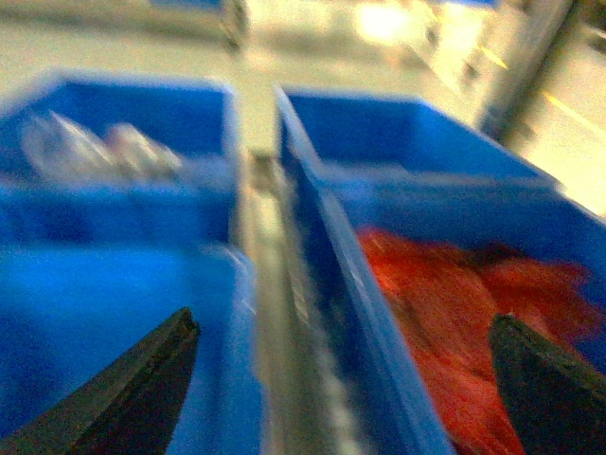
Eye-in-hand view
(1) The gripper needs to line up with the small blue bin near (80, 296); what side-to-side move does that take (m)?
Solution: left by 0.201
(2) Where along the depth axis is the small blue bin near (80, 296), counting from the camera (m)? Digits only.
Solution: 0.311
